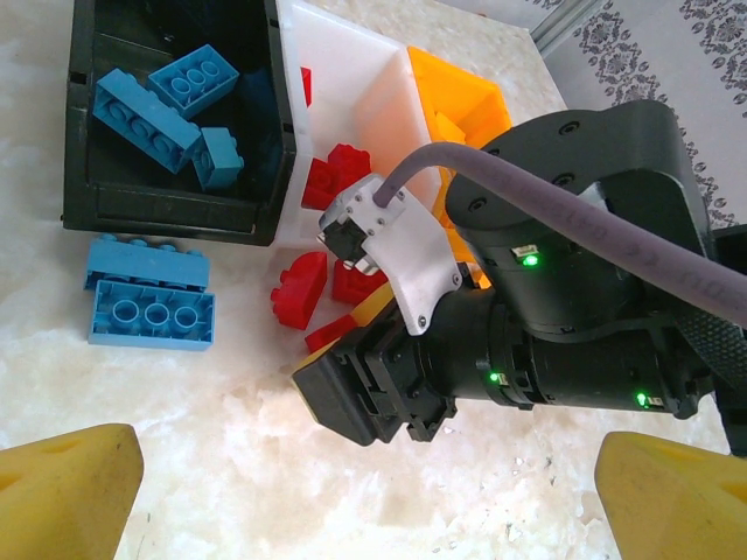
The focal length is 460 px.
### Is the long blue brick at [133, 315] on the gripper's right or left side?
left

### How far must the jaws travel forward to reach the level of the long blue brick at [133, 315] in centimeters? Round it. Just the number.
15

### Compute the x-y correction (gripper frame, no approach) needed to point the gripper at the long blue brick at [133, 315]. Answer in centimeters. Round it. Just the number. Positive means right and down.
(-13, 6)

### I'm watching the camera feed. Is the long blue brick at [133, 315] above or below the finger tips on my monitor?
above

